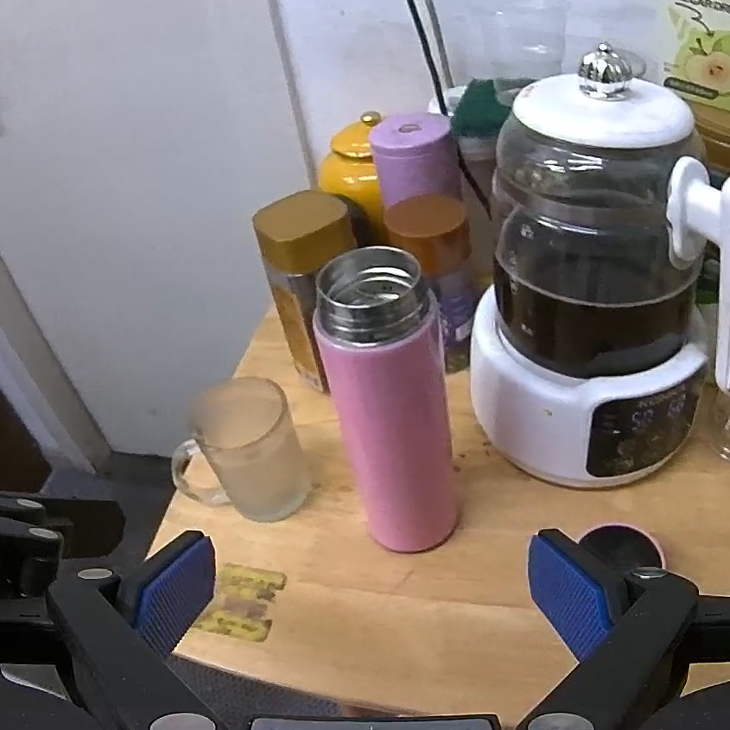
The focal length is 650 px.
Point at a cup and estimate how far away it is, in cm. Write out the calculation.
Location: (240, 422)
Opposite edges: (188, 425), (307, 466)
Size in the image = √((307 − 188)² + (466 − 425)²) = 126 px
Actual size ≈ 8.7 cm
Distance = focal length × actual size / size in the image = 650 × 8.7 / 126 = 44.9 cm
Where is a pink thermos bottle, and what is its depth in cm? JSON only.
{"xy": [374, 308], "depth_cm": 29.2}
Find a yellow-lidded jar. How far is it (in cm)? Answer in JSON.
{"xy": [345, 172], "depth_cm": 59.2}
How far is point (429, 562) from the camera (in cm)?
41.4
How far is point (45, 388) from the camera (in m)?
1.175
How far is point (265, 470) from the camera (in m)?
0.420
